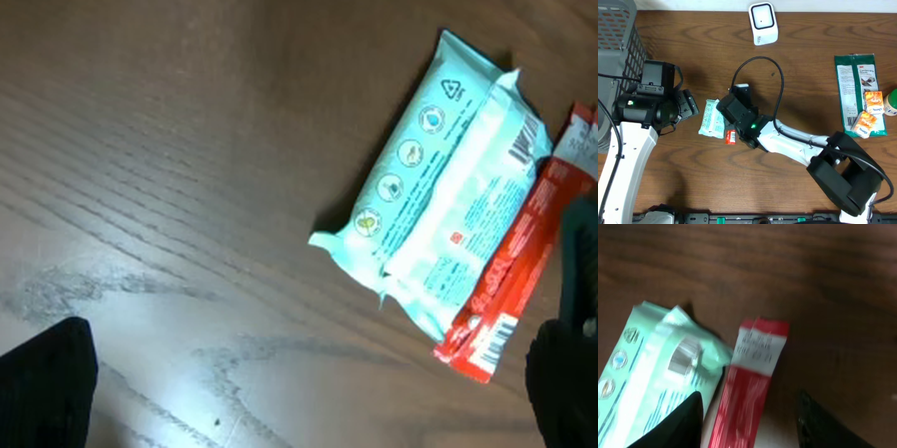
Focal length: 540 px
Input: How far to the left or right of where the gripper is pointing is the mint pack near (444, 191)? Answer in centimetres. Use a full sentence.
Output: Centering the tool tip on the mint pack near (444, 191) calls for a sideways translation of 6.5 cm right.
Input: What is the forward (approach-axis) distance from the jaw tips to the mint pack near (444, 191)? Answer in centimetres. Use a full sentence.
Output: Along the gripper's pointing direction, the mint pack near (444, 191) lies ahead of the fingertips by 15.0 cm.
